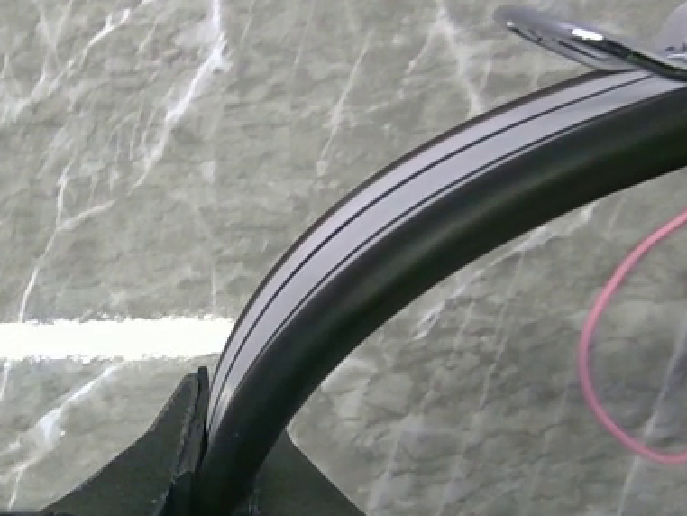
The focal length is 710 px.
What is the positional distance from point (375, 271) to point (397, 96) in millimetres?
283

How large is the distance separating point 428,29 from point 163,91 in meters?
0.133

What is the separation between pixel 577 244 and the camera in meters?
0.345

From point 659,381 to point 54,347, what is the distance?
0.279m

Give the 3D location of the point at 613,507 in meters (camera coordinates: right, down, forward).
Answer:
(0.120, 0.112, 0.322)

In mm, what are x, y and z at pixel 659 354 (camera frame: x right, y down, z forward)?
(144, 45, 338)

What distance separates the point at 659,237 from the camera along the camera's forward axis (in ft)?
1.143

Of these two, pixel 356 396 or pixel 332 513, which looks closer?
pixel 332 513

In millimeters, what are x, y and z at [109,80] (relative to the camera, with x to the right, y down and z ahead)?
(-116, -88, 344)

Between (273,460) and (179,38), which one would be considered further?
(179,38)

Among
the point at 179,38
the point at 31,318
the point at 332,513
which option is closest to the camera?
the point at 332,513

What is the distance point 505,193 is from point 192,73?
295 mm

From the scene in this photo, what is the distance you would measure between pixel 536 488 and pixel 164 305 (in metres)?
0.188

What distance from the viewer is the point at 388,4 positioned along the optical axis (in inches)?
14.29

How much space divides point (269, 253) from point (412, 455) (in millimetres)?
114

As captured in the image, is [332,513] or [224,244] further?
[224,244]

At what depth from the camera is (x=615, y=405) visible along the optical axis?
33.2cm

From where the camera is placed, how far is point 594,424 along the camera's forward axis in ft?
1.079

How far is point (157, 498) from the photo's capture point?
80 millimetres

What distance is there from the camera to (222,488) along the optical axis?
0.279 ft

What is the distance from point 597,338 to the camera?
1.106ft

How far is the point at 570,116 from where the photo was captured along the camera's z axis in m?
0.089

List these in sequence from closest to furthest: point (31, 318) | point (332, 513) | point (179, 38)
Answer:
point (332, 513)
point (31, 318)
point (179, 38)
